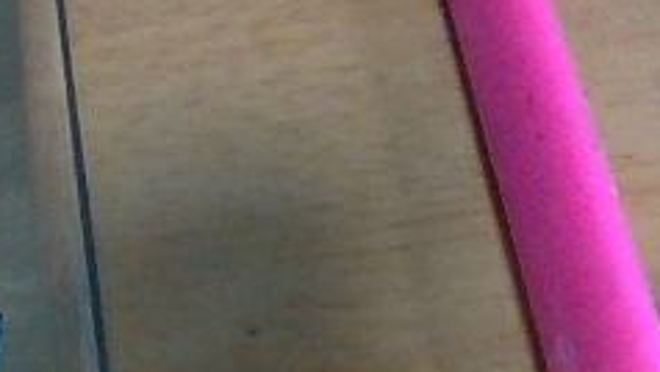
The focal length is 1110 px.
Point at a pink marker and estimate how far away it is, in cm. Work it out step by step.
Location: (542, 151)
Edges: (472, 110), (578, 76)
Span in pixels = √((578 - 472)² + (110 - 76)²) = 111 px
Physical span ≈ 1.6 cm
Depth = focal length × physical span / span in pixels = 1110 × 1.6 / 111 = 16.0 cm
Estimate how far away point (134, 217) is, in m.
0.159
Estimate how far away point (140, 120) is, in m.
0.168
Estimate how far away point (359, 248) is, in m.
0.155
